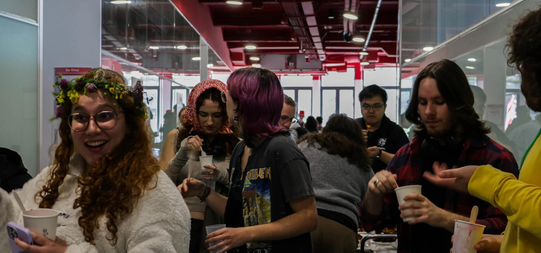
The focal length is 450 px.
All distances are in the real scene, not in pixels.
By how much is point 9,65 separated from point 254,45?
1206 cm

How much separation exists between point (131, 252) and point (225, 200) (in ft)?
2.75

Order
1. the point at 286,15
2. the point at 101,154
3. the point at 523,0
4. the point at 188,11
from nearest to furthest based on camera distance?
the point at 101,154, the point at 523,0, the point at 188,11, the point at 286,15

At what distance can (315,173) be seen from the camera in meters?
2.89

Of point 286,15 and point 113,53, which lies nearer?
point 113,53

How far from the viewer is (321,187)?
2854 mm

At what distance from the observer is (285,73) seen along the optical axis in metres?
20.6

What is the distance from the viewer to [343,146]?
9.59 ft

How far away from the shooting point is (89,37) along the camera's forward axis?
4.33m

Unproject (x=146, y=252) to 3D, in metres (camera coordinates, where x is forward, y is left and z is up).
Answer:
(1.41, 0.39, -0.39)

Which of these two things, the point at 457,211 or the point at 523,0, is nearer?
the point at 457,211

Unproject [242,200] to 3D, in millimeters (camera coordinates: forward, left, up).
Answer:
(1874, 117, -308)

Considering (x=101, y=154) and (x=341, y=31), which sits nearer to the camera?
(x=101, y=154)

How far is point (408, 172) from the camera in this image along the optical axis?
1.90 m

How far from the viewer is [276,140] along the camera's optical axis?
182 centimetres

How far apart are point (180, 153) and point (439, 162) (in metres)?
1.38

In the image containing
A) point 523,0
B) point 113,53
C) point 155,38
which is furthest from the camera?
point 155,38

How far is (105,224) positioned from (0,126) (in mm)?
2608

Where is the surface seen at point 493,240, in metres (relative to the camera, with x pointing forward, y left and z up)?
(1.42, -0.70, -0.36)

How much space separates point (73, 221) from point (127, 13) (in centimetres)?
407

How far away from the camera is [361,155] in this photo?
9.68 feet

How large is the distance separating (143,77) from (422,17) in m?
3.47

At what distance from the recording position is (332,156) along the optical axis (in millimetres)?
2934
